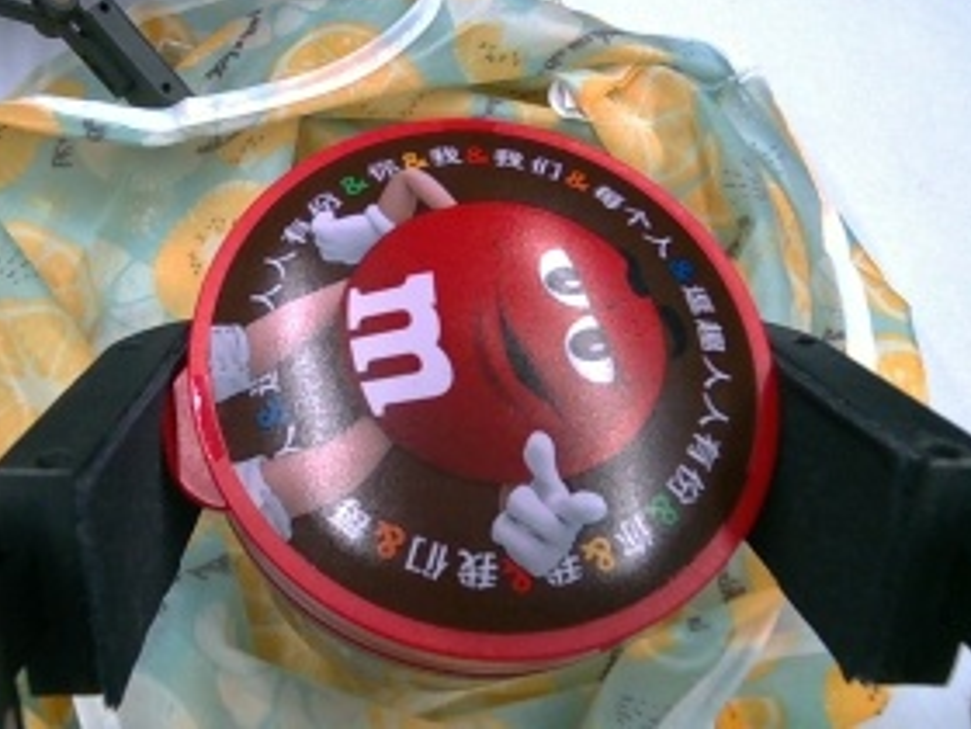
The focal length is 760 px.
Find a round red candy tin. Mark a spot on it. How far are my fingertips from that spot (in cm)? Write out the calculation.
Where the fingertips would meet: at (453, 370), depth ≈ 11.2 cm
Round red candy tin: at (480, 369), depth ≈ 8.2 cm
Forward = object depth − fingertip depth = 8.2 − 11.2 = -3.0 cm
Right of the fingertips ≈ 0.0 cm
Down from the fingertips ≈ -0.2 cm
Distance = √(forward² + right² + down²) = √((-3.0)² + 0.0² + (-0.2)²) = 3.0 cm
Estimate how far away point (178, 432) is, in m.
0.084
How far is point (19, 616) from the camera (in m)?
0.067
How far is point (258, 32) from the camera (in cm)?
24.9
